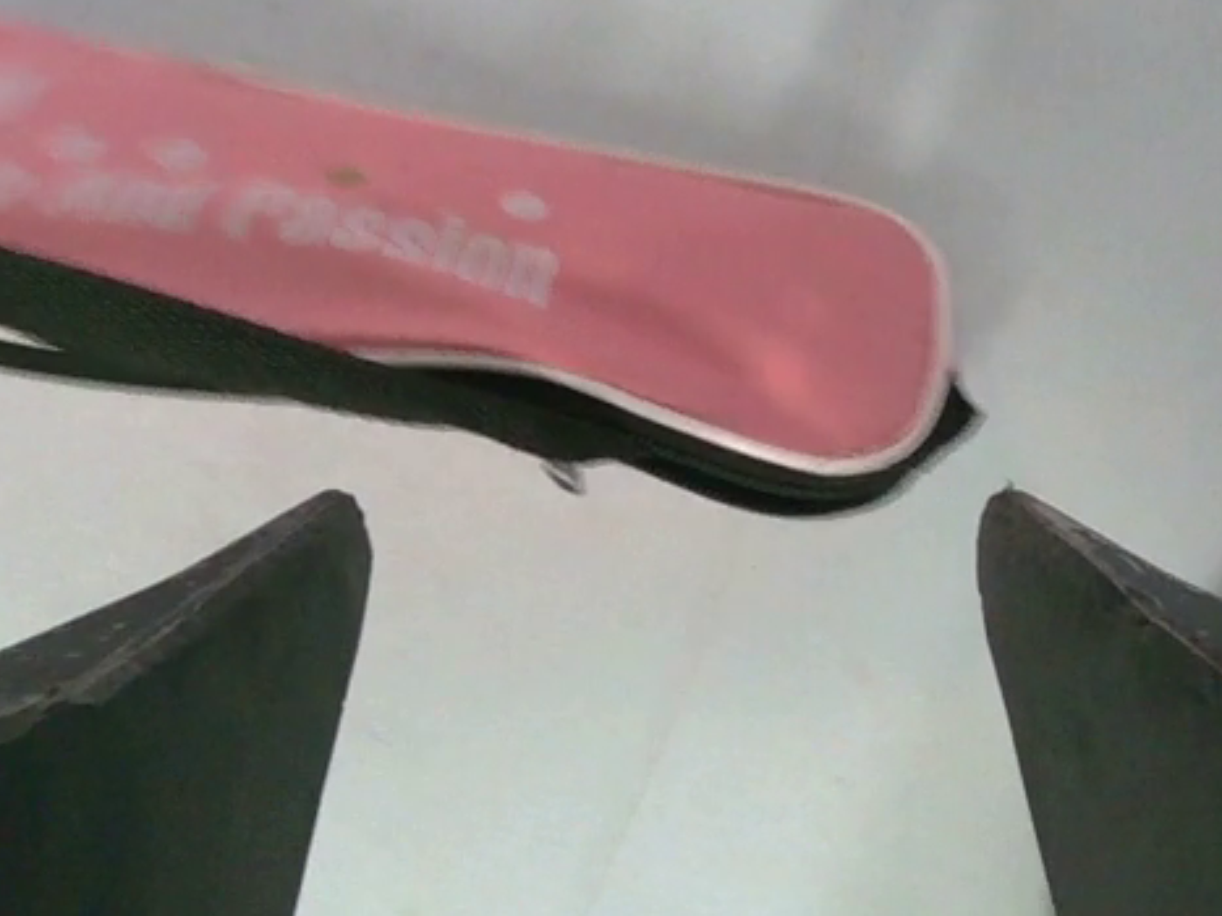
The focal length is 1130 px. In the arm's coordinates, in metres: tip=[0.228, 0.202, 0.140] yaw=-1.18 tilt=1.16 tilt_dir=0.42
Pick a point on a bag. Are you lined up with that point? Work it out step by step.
Bag: pixel (228, 236)
Going straight down, the gripper lands at: (712, 602)
Error right in the image ≈ -0.098 m
Error up in the image ≈ 0.070 m
Image right, in the arm's axes = (cos(yaw), sin(yaw)) = (cos(-1.18), sin(-1.18)) = (0.381, -0.925)
Image up, in the arm's axes = (-sin(yaw), cos(yaw)) = (0.925, 0.381)
Move = error right × image right + error up × image up = -0.098 × (0.381, -0.925) + 0.070 × (0.925, 0.381) = (0.027, 0.117) m
New position = tip + move = (0.228, 0.202) + (0.027, 0.117) = (0.255, 0.319) m
Distance to move = √(0.027² + 0.117²) = 0.120 m
Lined up (within 0.02 m)? 0.120 ≥ 0.02, so no
